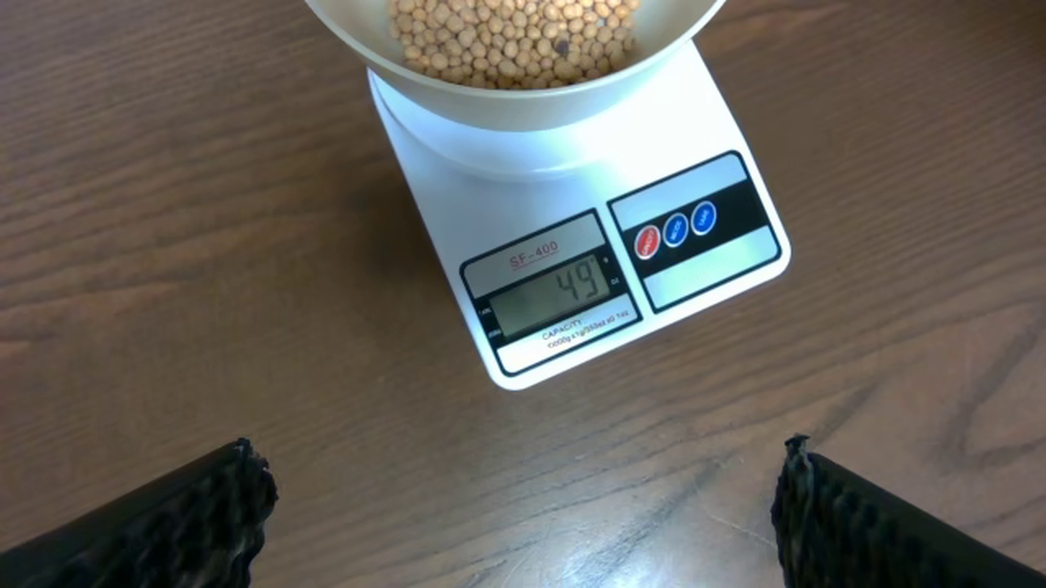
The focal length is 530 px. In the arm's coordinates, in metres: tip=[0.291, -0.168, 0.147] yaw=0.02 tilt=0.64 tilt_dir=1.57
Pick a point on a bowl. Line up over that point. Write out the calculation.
Bowl: at (510, 108)
Spot straight below the gripper: (519, 429)
Gap right in the picture ≈ -0.005 m
Gap up in the picture ≈ 0.107 m
Picture right, in the arm's axes = (cos(yaw), sin(yaw)) = (cos(0.02), sin(0.02)) = (1.000, 0.020)
Picture up, in the arm's axes = (-sin(yaw), cos(yaw)) = (-0.020, 1.000)
Move = gap right · picture right + gap up · picture up = -0.005 · (1.000, 0.020) + 0.107 · (-0.020, 1.000) = (-0.007, 0.107) m
New position = tip + move = (0.291, -0.168) + (-0.007, 0.107) = (0.284, -0.061) m
Length of the move = √((-0.007)² + 0.107²) = 0.107 m
Lined up before the move (within 0.02 m)? 0.107 ≥ 0.02, so no
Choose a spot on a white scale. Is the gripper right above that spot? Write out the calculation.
White scale: at (605, 227)
Spot straight below the gripper: (519, 429)
Gap right in the picture ≈ 0.038 m
Gap up in the picture ≈ 0.091 m
Picture right, in the arm's axes = (cos(yaw), sin(yaw)) = (cos(0.02), sin(0.02)) = (1.000, 0.020)
Picture up, in the arm's axes = (-sin(yaw), cos(yaw)) = (-0.020, 1.000)
Move = gap right · picture right + gap up · picture up = 0.038 · (1.000, 0.020) + 0.091 · (-0.020, 1.000) = (0.036, 0.092) m
New position = tip + move = (0.291, -0.168) + (0.036, 0.092) = (0.327, -0.076) m
Length of the move = √(0.036² + 0.092²) = 0.099 m
Lined up (within 0.02 m)? 0.099 ≥ 0.02, so no
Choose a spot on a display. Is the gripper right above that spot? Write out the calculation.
Display: at (572, 286)
Spot straight below the gripper: (519, 429)
Gap right in the picture ≈ 0.022 m
Gap up in the picture ≈ 0.064 m
Picture right, in the arm's axes = (cos(yaw), sin(yaw)) = (cos(0.02), sin(0.02)) = (1.000, 0.020)
Picture up, in the arm's axes = (-sin(yaw), cos(yaw)) = (-0.020, 1.000)
Move = gap right · picture right + gap up · picture up = 0.022 · (1.000, 0.020) + 0.064 · (-0.020, 1.000) = (0.021, 0.064) m
New position = tip + move = (0.291, -0.168) + (0.021, 0.064) = (0.312, -0.104) m
Length of the move = √(0.021² + 0.064²) = 0.067 m
Lined up (within 0.02 m)? 0.067 ≥ 0.02, so no
